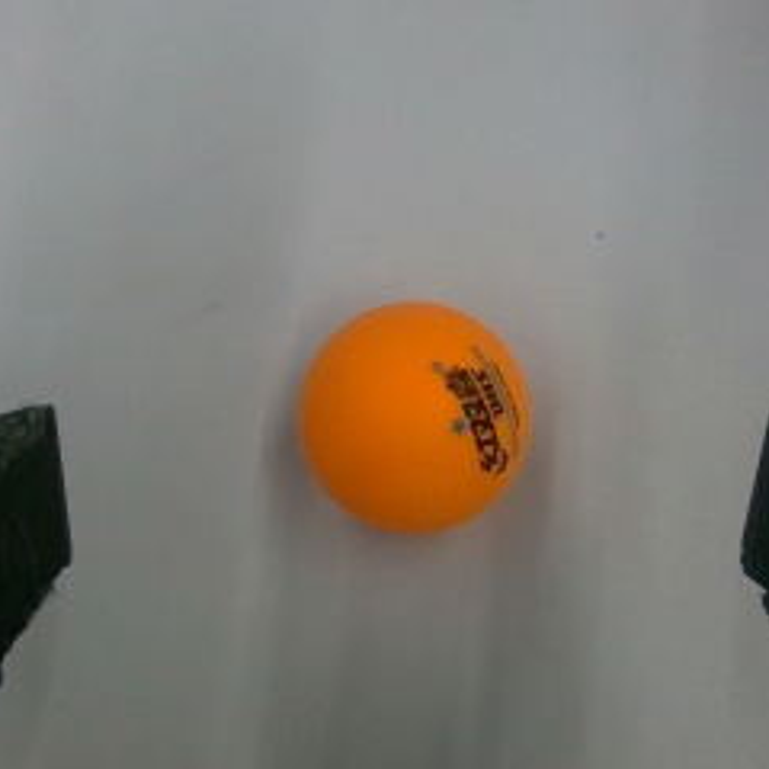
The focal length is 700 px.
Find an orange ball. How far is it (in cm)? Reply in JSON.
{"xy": [414, 405], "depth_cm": 10.6}
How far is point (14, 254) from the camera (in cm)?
16.6
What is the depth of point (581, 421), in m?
0.141
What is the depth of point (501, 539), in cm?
13.8
